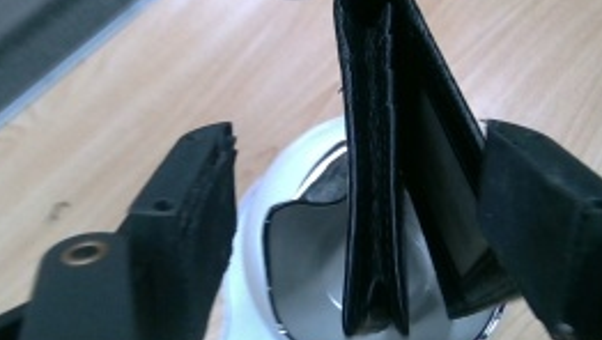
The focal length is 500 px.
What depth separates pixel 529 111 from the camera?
35.2cm

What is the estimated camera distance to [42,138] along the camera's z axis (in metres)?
0.386

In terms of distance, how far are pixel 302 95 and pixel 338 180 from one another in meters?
0.171

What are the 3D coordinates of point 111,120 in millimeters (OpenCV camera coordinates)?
(-147, -39, 387)

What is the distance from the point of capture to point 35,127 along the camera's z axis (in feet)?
1.284

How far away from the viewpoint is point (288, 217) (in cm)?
22.1

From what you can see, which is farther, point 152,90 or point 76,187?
point 152,90

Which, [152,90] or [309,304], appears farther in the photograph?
[152,90]

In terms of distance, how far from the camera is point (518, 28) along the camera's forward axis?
38.1cm

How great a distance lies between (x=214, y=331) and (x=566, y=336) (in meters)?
0.260

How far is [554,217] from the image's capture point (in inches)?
2.98

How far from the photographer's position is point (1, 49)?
1205mm

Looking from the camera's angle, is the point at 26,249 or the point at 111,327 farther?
the point at 26,249

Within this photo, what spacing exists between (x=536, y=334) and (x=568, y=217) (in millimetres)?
259

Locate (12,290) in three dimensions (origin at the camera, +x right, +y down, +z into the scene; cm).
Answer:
(-19.3, 8.0, 34.1)

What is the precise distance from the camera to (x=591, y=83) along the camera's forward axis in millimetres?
356

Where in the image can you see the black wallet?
(396, 166)

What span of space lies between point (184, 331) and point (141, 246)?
0.62 inches
